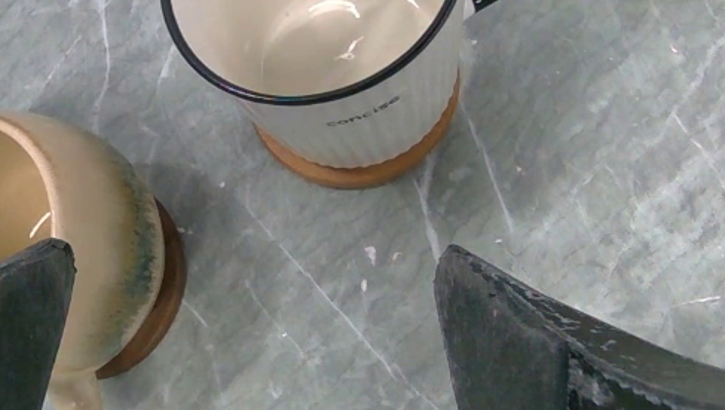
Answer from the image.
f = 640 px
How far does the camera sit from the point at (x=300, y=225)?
27.2 centimeters

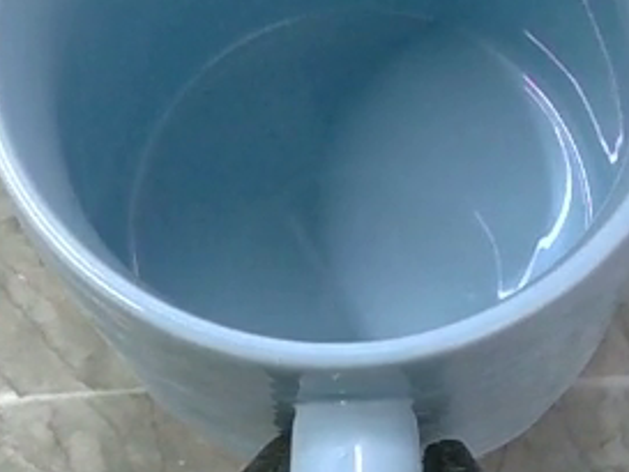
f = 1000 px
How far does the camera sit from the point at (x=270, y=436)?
14.2 centimeters

